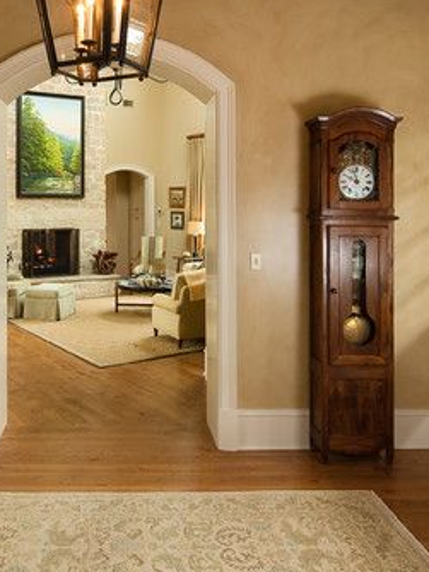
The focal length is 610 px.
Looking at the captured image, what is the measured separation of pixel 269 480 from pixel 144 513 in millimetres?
876

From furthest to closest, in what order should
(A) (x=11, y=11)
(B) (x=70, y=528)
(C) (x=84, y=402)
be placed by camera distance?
(C) (x=84, y=402), (A) (x=11, y=11), (B) (x=70, y=528)

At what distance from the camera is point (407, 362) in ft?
15.0

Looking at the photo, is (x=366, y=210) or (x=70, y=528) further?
(x=366, y=210)

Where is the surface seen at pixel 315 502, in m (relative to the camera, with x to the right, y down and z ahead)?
(0.52, 1.16, 3.68)

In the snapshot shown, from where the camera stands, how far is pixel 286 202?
429 cm

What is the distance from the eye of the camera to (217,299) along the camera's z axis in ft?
14.1

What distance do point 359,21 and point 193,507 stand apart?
10.8 feet

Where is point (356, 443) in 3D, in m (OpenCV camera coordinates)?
(0.85, 0.95, 4.22)

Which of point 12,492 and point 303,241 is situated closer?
point 12,492

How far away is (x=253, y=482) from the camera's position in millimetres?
3911

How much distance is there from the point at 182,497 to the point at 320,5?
328 cm

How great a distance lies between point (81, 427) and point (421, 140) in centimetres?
317

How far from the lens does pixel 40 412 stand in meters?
4.88

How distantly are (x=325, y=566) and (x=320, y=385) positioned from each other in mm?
1316

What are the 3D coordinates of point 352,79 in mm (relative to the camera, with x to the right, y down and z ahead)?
(942, -1440, 4276)

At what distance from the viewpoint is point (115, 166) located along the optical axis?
12.5 m

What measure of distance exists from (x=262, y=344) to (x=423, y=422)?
1210 mm

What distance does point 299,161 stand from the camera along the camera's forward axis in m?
4.27

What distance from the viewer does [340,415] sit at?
4.21m

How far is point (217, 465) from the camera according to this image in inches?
162

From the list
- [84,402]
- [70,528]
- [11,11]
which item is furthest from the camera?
[84,402]

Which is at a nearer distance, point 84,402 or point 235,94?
point 235,94
